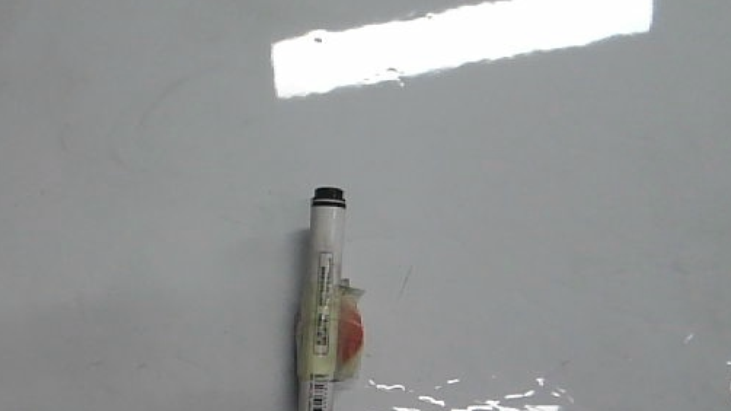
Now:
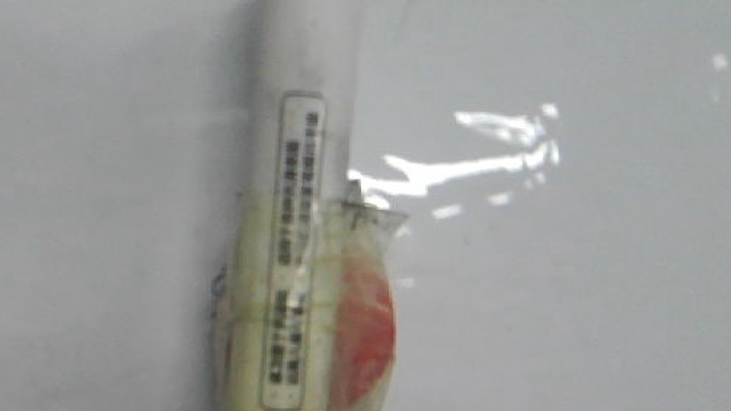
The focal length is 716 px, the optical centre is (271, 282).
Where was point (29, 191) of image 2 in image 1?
[261, 334]
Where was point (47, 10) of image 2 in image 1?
[280, 272]
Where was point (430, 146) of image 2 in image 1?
[413, 340]
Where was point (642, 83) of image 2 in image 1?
[495, 329]
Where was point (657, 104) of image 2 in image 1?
[501, 337]
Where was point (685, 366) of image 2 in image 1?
out of view
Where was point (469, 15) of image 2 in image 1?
[431, 295]
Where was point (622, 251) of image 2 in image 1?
[486, 392]
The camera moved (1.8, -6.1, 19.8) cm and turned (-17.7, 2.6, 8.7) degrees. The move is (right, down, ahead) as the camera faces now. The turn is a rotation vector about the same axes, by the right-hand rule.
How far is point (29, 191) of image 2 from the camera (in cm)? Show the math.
Same point in image 1: (261, 334)
Lens distortion: small
Without the rotation = (261, 334) rotated by (17.7, -2.6, -8.7) degrees = (219, 114)
Shift in x = 219 - 29 = 190 px
Pixels from centre = 219 - 271 = -52 px
Depth = (focal length * move right - pixels from centre * move ahead) / shift = (716 * 1.8 - (-52) * 19.8) / 190 = (1288.8 - (-1029.6)) / 190 = 2318.4 / 190 = 12.2 cm
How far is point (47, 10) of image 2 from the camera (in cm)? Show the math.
Same point in image 1: (280, 272)
Lens distortion: small
Without the rotation = (280, 272) rotated by (17.7, -2.6, -8.7) degrees = (228, 44)
Shift in x = 228 - 47 = 181 px
Pixels from centre = 228 - 271 = -43 px
Depth = (focal length * move right - pixels from centre * move ahead) / shift = (716 * 1.8 - (-43) * 19.8) / 181 = (1288.8 - (-851.4)) / 181 = 2140.2 / 181 = 11.8 cm
